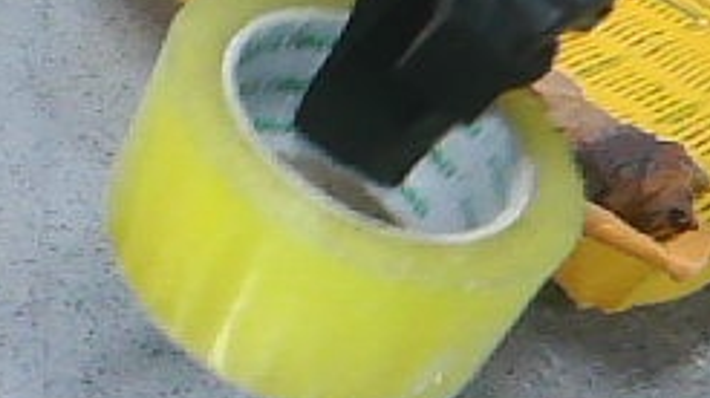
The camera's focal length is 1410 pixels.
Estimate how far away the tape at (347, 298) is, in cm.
32.9
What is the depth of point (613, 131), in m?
0.523
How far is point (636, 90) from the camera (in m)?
0.617
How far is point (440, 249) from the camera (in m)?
0.314
